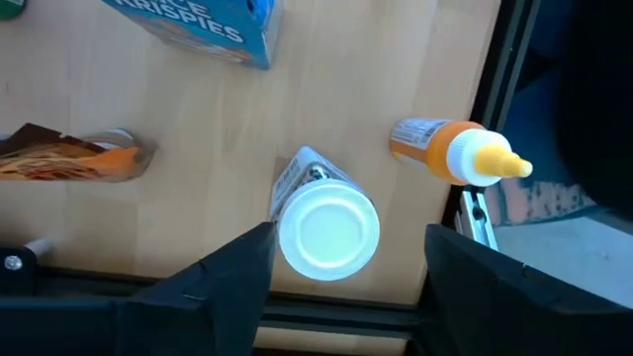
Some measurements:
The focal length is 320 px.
Input: If the arm carries something sideways from the brown packet located at (68, 162) to the orange squeeze bottle located at (450, 157), which direction does it move across the picture, right or left?
Output: right
Input: For someone facing the camera, would it be right to tell them the brown packet located at (68, 162) is on their left compared to the white-capped jar located at (326, 229)?
Output: no
Input: Gripper's trailing side when heading for the orange squeeze bottle located at (450, 157), camera view: right or left?
Output: left
Input: Rotate this image 180 degrees: would the white-capped jar located at (326, 229) then appear higher than the orange squeeze bottle located at (450, 157)?
Output: yes
